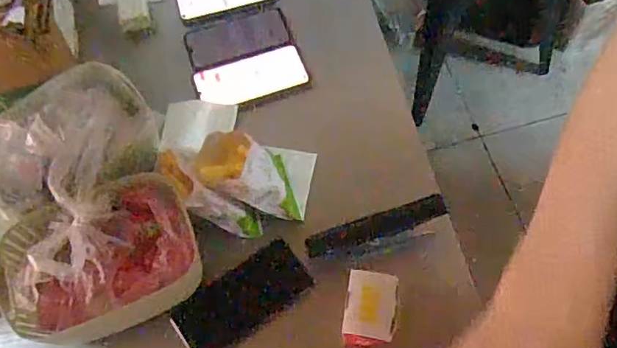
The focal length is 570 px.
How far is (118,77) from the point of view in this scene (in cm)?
73.2

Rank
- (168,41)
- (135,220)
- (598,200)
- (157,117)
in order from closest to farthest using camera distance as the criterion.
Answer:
(598,200) → (135,220) → (157,117) → (168,41)

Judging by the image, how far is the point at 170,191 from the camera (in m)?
0.643

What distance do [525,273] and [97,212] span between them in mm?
439

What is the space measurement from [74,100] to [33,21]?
0.101 metres

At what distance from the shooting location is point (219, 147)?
25.01 inches

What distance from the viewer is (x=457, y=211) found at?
650mm

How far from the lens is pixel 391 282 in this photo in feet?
1.908

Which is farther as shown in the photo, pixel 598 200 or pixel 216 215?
pixel 216 215

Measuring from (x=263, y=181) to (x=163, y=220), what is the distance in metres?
0.118

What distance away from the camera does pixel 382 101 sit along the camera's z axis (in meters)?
0.819

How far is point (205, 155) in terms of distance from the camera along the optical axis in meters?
0.630

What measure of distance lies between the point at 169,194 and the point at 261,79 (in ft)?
0.749

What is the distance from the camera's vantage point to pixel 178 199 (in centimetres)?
63.6

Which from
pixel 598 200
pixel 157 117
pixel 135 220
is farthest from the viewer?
pixel 157 117

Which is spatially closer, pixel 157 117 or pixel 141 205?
pixel 141 205

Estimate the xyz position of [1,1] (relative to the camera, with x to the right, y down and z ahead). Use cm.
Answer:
(-44.4, -24.8, 83.0)

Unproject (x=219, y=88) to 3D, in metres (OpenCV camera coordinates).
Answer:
(-0.121, -0.116, 0.773)

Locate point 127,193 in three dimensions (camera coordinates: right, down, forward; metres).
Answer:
(-0.203, 0.022, 0.635)

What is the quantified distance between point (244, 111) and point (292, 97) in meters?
0.070

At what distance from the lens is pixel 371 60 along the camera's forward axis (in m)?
0.801

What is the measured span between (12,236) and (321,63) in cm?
44.0

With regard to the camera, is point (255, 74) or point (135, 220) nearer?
point (135, 220)
